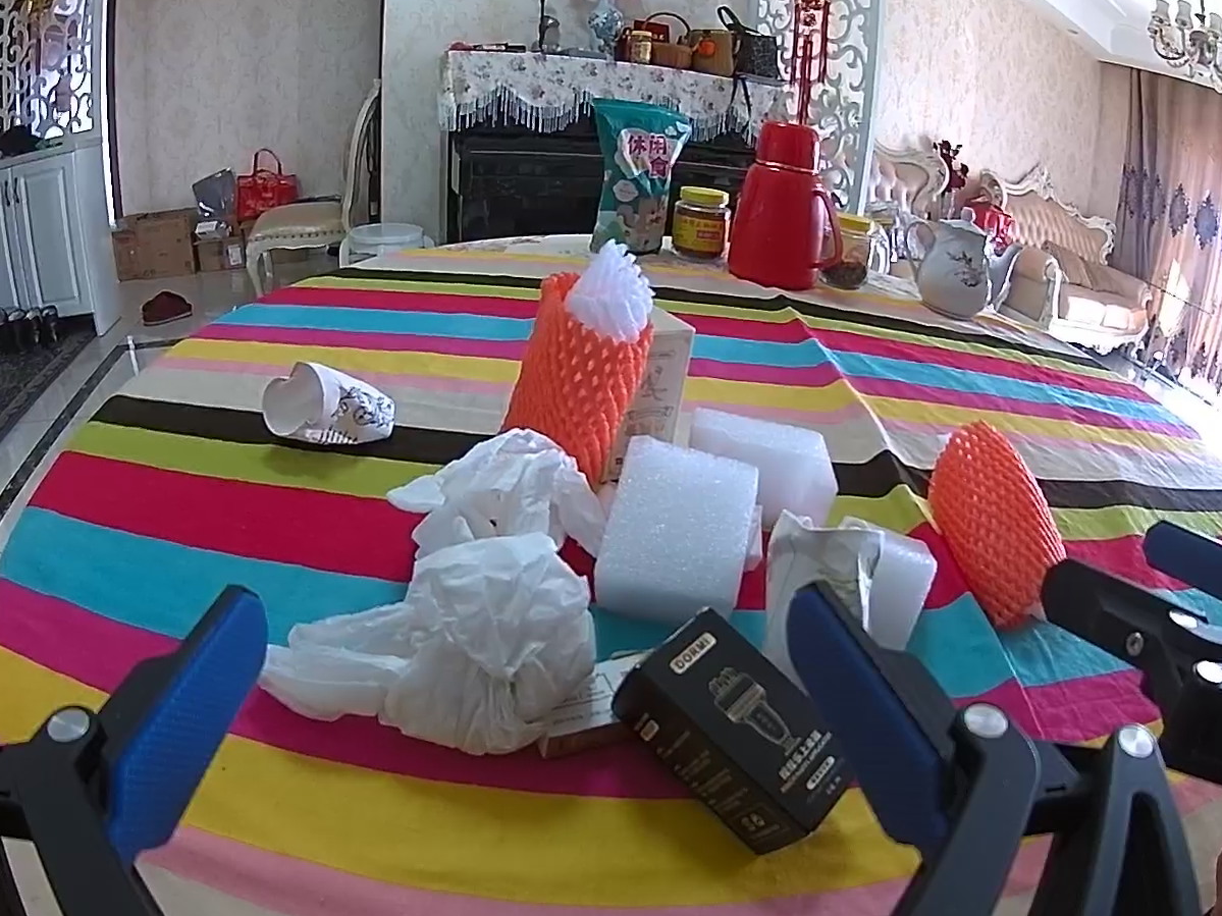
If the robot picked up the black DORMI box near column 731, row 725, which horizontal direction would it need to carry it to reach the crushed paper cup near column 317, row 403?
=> left
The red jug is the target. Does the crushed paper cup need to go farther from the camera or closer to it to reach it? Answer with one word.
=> farther
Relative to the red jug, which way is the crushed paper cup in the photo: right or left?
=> left
